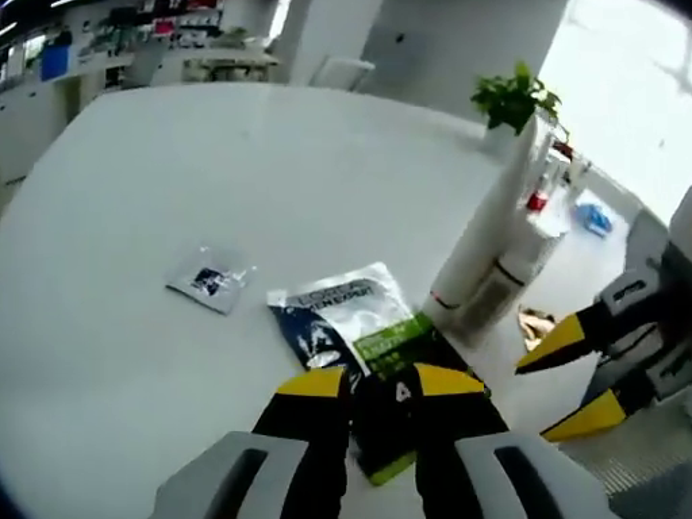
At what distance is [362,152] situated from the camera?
1.666ft

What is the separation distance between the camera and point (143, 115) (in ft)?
1.486

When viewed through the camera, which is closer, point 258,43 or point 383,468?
point 383,468

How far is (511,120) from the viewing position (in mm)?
757

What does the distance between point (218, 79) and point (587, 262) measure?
407.9cm

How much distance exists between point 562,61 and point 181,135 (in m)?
2.592

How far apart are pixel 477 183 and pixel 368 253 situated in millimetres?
407

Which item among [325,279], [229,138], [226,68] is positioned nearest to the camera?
[325,279]

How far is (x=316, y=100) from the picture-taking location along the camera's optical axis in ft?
2.548

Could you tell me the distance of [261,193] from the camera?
32.3 cm

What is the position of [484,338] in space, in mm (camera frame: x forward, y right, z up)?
(233, 125, -74)

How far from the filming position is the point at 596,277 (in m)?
0.391

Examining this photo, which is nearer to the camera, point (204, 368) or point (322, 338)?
point (204, 368)

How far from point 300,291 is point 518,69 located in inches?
43.37

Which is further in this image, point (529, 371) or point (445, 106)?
point (445, 106)

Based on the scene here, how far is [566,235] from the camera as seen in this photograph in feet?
1.635

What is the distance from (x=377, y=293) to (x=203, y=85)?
902mm

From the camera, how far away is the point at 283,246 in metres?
0.266

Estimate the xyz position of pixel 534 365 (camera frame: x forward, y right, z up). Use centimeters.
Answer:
(13.3, 10.9, -6.5)

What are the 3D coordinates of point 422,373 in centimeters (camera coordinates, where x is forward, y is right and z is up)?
(9.9, 2.8, -4.3)

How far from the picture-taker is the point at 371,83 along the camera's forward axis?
286.4 centimetres

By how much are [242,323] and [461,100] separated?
274.2 cm

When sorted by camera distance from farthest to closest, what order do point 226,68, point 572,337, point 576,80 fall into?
point 226,68
point 576,80
point 572,337
